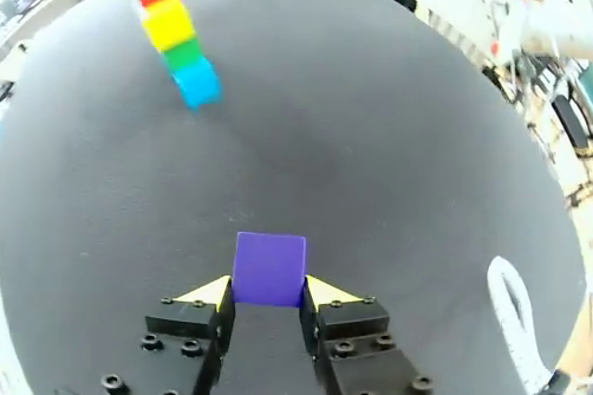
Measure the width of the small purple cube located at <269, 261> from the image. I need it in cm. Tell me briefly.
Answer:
About 3.1cm.
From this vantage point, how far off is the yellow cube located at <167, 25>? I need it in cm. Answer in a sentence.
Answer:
Its depth is about 13.7cm.
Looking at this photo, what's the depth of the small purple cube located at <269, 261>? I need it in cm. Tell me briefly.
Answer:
10.4cm.
